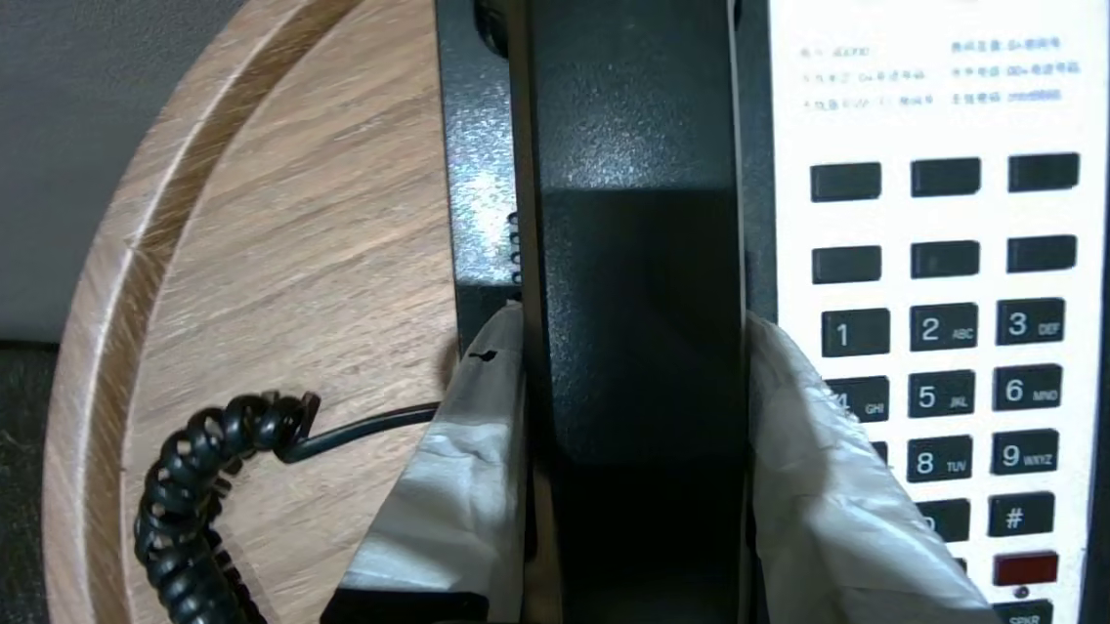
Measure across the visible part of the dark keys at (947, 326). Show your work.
Actual size ~ 1.5 cm
Opposite edges: (910, 329), (977, 324)
Size in pixels = sqrt((977 - 910)**2 + (329 - 324)**2) = 67 px
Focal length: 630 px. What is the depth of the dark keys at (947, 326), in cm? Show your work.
Depth = focal length * actual size / size in pixels = 630 * 1.5 / 67 = 14.1 cm
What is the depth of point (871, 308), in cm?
13.9
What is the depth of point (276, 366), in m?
0.173
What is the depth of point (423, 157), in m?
0.174
